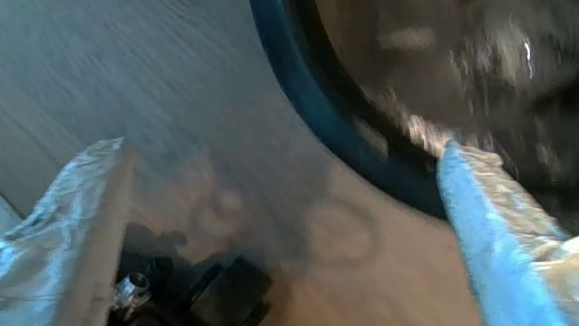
Along the viewing direction, how far away is point (335, 92), in centimetres? Digits only.
=> 19
What's the range from the camera to point (152, 104), in centimetres? Digits only.
=> 63
Need depth of point (77, 39) from the camera. Report lengths in centimetres. Digits only.
=> 65
Where along the depth axis is point (261, 219), counting from the camera, in centimetres? Digits only.
=> 62
